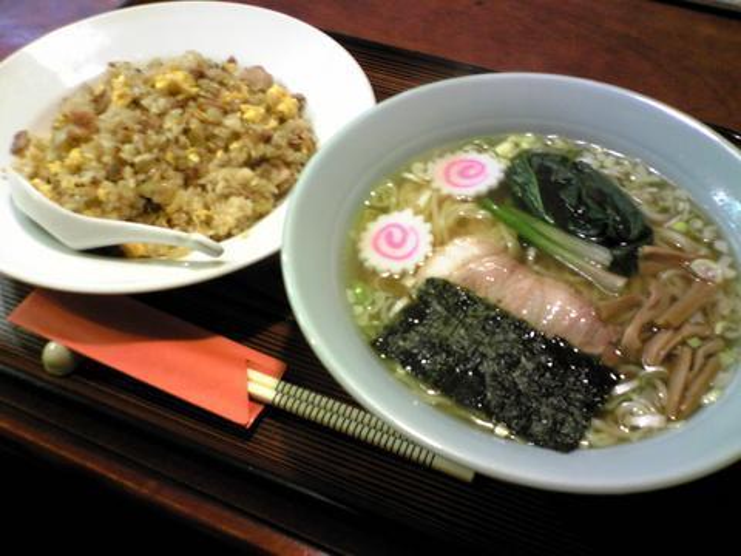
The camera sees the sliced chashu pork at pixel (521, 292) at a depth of 491 mm.
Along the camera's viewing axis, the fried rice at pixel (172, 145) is 569 mm out.
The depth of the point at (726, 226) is 506 mm.
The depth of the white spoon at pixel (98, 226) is 518 mm.
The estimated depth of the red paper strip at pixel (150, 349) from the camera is 494 mm.
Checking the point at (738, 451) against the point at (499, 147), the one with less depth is the point at (738, 451).
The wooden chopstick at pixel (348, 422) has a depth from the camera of 464 mm.
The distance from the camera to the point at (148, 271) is 509 mm.
